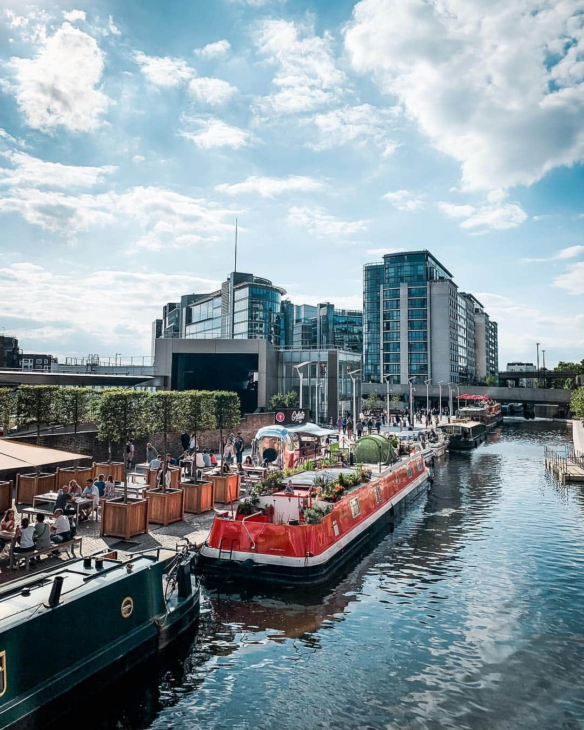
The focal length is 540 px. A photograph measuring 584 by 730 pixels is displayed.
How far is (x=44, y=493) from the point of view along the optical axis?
21734 millimetres

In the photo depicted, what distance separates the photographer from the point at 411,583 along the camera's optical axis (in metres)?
17.0

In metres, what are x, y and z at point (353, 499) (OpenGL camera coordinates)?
(2.41, -5.25, -20.83)

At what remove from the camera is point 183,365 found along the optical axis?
60.9 metres

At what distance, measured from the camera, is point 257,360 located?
6544 centimetres

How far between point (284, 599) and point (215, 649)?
11.6 feet

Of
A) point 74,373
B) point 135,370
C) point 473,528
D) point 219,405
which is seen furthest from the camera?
point 135,370

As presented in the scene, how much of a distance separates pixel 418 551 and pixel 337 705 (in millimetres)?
11339

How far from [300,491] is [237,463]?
11.3 meters

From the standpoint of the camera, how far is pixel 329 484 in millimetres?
20625

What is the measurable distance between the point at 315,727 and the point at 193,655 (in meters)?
3.51

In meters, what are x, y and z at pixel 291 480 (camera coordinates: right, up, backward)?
(-0.03, -4.53, -20.89)

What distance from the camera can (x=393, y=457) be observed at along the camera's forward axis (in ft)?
101

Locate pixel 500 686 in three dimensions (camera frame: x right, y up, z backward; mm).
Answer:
(4236, -6533, -10875)

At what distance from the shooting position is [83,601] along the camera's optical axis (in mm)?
9781

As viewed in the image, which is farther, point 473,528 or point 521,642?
point 473,528

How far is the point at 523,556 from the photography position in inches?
772

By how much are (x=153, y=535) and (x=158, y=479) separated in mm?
5379

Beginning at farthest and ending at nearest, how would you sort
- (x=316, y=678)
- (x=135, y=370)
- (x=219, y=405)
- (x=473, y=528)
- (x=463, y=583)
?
(x=135, y=370) → (x=219, y=405) → (x=473, y=528) → (x=463, y=583) → (x=316, y=678)

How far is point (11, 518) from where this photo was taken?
630 inches

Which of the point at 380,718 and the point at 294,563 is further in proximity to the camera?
the point at 294,563

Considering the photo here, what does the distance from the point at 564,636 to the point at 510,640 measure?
1.48m

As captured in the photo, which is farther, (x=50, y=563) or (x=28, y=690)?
(x=50, y=563)
